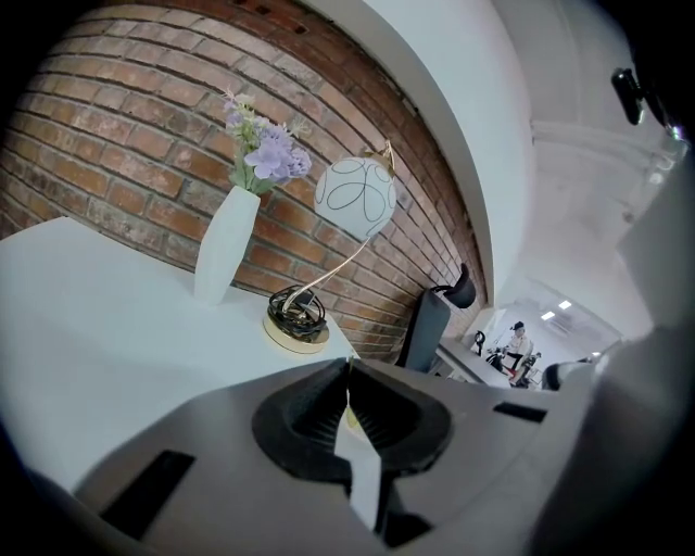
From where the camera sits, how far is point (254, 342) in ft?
0.823

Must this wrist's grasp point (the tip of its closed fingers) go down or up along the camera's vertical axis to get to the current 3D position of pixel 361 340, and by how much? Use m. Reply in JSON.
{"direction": "down", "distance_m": 0.234}

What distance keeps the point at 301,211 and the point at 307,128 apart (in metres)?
0.194

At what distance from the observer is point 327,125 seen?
0.299m

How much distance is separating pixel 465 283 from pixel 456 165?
0.474 metres

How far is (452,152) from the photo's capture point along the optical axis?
0.416 metres

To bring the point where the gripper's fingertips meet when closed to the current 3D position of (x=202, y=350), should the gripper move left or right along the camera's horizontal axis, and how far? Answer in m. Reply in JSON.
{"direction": "left", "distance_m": 0.213}

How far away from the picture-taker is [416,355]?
68.3 cm

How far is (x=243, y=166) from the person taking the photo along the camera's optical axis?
0.634 feet

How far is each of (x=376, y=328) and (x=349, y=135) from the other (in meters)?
0.724

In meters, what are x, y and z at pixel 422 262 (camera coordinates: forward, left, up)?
(0.699, -0.338, 0.069)

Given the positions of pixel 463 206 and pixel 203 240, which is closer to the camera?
pixel 203 240

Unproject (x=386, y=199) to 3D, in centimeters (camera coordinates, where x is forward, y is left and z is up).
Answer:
(21.6, -5.4, 11.1)

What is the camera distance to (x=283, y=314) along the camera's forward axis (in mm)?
296

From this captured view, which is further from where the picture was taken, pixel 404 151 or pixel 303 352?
pixel 404 151

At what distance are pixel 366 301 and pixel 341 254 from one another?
0.757 ft

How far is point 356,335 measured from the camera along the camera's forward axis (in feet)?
2.224

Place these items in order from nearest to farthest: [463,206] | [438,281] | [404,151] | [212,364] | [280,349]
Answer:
[212,364] → [280,349] → [404,151] → [463,206] → [438,281]

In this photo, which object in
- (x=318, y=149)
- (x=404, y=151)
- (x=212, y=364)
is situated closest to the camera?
(x=212, y=364)

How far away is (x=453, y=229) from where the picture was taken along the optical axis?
0.727 m

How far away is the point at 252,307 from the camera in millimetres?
329

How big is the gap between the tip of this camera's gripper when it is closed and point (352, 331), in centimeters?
57.1

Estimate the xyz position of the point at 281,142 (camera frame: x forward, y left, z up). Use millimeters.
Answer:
(177, 90, 184)

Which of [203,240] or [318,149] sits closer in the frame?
[203,240]

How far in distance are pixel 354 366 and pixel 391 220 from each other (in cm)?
49.8

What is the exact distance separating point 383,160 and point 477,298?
6.599 feet

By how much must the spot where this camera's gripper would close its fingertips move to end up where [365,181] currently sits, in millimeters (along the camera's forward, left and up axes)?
(87, -15, 180)
